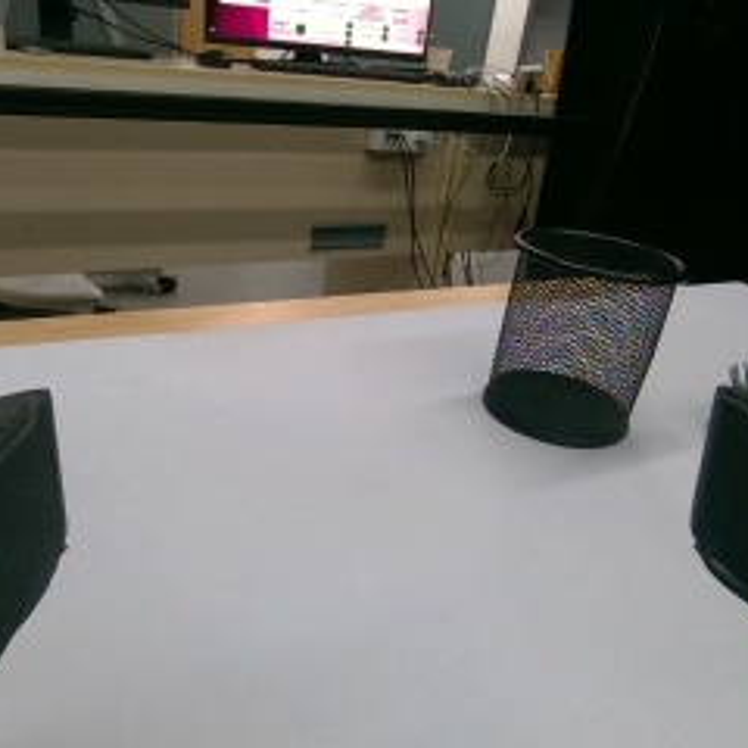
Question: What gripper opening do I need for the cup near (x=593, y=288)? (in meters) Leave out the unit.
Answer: 0.077

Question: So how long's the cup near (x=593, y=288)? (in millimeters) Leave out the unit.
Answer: 126

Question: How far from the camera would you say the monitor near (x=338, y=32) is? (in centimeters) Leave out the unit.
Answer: 178.0

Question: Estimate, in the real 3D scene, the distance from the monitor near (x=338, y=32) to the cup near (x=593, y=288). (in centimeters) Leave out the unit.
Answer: 168.9

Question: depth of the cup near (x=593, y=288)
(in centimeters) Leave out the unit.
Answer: 32.7

